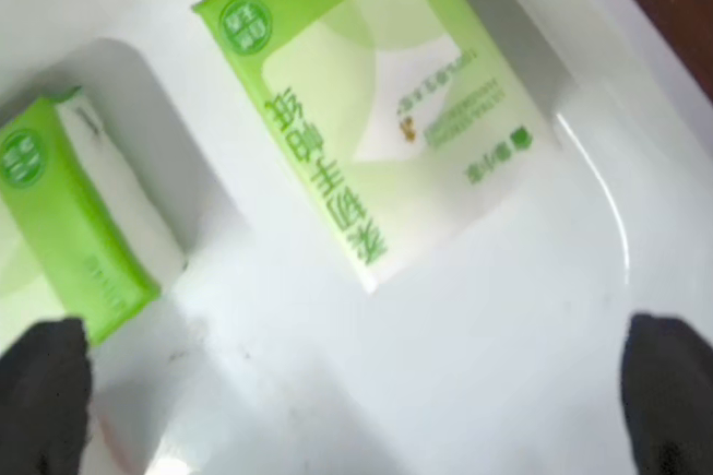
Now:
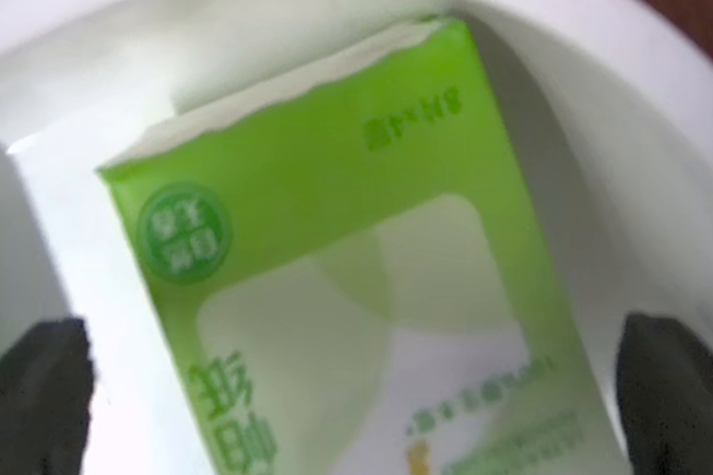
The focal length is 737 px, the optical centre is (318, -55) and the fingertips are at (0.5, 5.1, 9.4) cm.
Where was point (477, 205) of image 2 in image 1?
out of view
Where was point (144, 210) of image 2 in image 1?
[220, 17]
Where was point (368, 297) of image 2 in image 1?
[357, 36]
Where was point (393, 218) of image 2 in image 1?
out of view
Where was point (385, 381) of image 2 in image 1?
[377, 85]
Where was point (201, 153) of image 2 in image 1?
out of view
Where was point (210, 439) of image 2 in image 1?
[283, 144]
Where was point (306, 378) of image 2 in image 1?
[331, 93]
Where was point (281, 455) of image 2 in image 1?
[326, 144]
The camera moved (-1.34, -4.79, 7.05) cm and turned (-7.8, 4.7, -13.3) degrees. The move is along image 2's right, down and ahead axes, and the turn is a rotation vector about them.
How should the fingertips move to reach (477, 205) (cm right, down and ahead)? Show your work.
Match in image 1: out of view, so can't triangulate
Estimated depth ≈ 10.1 cm
Right of the camera ≈ 2.2 cm
Down from the camera ≈ 3.3 cm
From the fingertips = (right, down, depth) - fingertips = (2.2, 3.3, 10.1) - (0.5, 5.1, 9.4) = (1.7, -1.8, 0.7) cm
Would closing now pinch that exact spot? maybe
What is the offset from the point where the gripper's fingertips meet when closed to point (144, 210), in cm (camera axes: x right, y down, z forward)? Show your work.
Match in image 1: (220, 17)
Lens distortion: small
Corrected for the turn = (220, 17) rotated by (7.8, -4.7, 13.3) degrees = (156, -114)
Disparity in y = -114 - 210 = -324 px
Pixels from centre = -114 - (-55) = -59 px
Depth = (focal length * move down - pixels from centre * move ahead) / disparity = (737 * (-4.79) - (-59) * 7.05) / (-324) = (-3530.23 - (-415.95)) / (-324) = -3114.28 / (-324) = 9.6 cm
Right of the camera ≈ -2.3 cm
Down from the camera ≈ 3.2 cm
From the fingertips = (right, down, depth) - fingertips = (-2.3, 3.2, 9.6) - (0.5, 5.1, 9.4) = (-2.8, -1.9, 0.2) cm
Would closing now pinch that exact spot? maybe
